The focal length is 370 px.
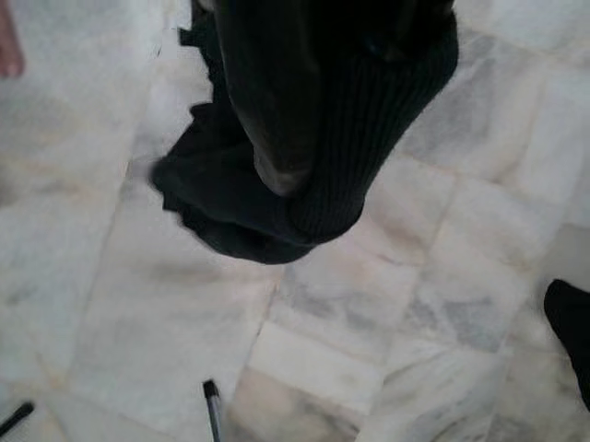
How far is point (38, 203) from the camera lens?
586 mm

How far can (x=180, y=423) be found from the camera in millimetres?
722

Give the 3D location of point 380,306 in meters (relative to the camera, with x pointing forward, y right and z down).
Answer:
(0.720, 0.167, 0.161)

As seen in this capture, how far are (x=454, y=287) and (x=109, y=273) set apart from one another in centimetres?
65.2

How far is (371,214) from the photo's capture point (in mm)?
669

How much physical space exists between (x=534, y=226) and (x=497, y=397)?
1.344 ft

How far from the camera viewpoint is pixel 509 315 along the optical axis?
77.2 centimetres

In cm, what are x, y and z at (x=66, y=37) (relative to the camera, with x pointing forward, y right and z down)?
(53.4, -33.7, -27.5)

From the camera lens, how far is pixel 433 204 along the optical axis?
0.681 m

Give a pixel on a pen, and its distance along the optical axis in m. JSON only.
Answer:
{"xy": [212, 405], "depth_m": 0.675}

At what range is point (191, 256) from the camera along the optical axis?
642mm

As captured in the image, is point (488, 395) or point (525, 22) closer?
point (525, 22)

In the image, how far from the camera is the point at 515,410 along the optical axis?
0.855 m

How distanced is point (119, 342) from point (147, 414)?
0.549 feet

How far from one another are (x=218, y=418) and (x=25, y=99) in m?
0.616

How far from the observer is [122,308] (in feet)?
2.127

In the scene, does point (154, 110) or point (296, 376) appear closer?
point (154, 110)
